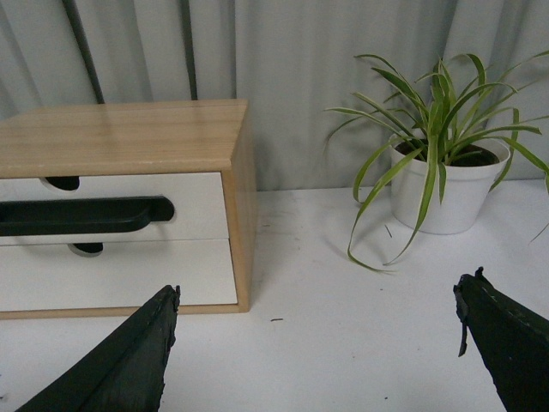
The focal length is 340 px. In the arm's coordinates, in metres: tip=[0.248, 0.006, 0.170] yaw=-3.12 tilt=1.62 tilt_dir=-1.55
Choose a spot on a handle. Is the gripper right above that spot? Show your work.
Handle: at (113, 215)
Where the gripper would land: below the image
Offset right in the image ≈ -0.166 m
Offset up in the image ≈ 0.213 m
Image right, in the arm's axes = (cos(yaw), sin(yaw)) = (cos(-3.12), sin(-3.12)) = (-1.000, -0.022)
Image up, in the arm's axes = (-sin(yaw), cos(yaw)) = (0.022, -1.000)
Move = offset right × image right + offset up × image up = -0.166 × (-1.000, -0.022) + 0.213 × (0.022, -1.000) = (0.171, -0.209) m
Target = tip + move = (0.248, 0.006) + (0.171, -0.209) = (0.419, -0.203) m
Distance to move = √(0.171² + (-0.209)²) = 0.270 m
Lined up (within 0.02 m)? 0.270 ≥ 0.02, so no
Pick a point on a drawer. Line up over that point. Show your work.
Drawer: at (45, 276)
Where the gripper would land: below the image
Offset right in the image ≈ -0.287 m
Offset up in the image ≈ 0.242 m
Image right, in the arm's axes = (cos(yaw), sin(yaw)) = (cos(-3.12), sin(-3.12)) = (-1.000, -0.022)
Image up, in the arm's axes = (-sin(yaw), cos(yaw)) = (0.022, -1.000)
Move = offset right × image right + offset up × image up = -0.287 × (-1.000, -0.022) + 0.242 × (0.022, -1.000) = (0.292, -0.236) m
Target = tip + move = (0.248, 0.006) + (0.292, -0.236) = (0.540, -0.230) m
Distance to move = √(0.292² + (-0.236)²) = 0.375 m
Lined up already (within 0.02 m)? 0.375 ≥ 0.02, so no
